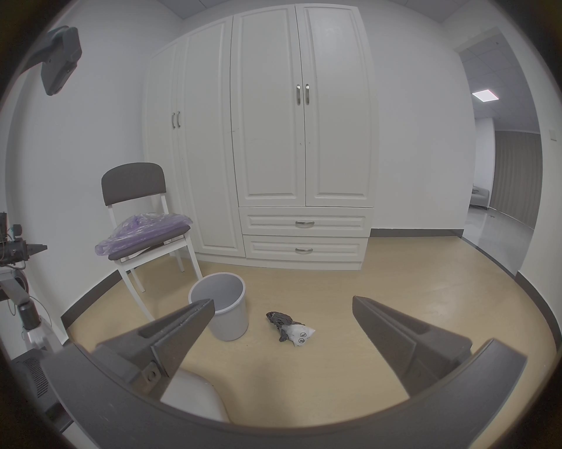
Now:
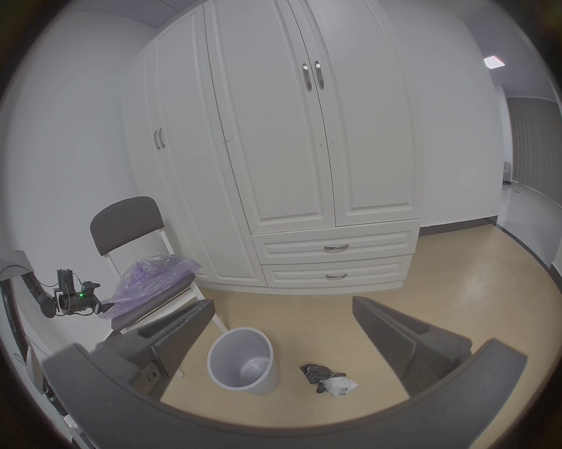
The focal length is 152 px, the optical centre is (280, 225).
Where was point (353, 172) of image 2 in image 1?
[321, 165]
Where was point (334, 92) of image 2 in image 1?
[315, 108]
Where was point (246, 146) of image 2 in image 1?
[247, 137]
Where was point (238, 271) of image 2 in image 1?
[222, 241]
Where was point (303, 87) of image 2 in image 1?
[294, 102]
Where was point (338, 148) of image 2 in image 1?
[312, 147]
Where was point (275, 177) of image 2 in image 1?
[264, 163]
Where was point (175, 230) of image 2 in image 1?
[172, 200]
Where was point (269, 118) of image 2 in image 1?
[267, 120]
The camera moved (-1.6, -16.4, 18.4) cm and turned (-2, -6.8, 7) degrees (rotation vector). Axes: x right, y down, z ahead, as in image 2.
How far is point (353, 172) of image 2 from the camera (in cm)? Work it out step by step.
Same point in image 1: (321, 165)
Lens distortion: too large to triangulate
Estimated depth: about 52.6 cm
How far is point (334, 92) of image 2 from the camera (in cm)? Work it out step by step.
Same point in image 1: (315, 108)
Lens distortion: too large to triangulate
Estimated depth: about 41.5 cm
